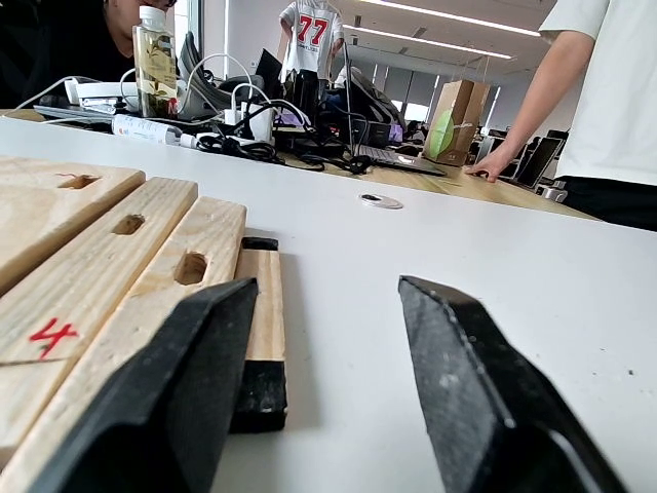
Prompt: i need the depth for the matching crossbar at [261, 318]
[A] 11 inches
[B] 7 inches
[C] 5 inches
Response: [C]

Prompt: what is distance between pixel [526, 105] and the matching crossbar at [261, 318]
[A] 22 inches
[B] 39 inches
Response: [B]

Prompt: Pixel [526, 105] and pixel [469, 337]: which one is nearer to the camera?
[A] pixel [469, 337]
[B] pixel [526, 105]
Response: [A]

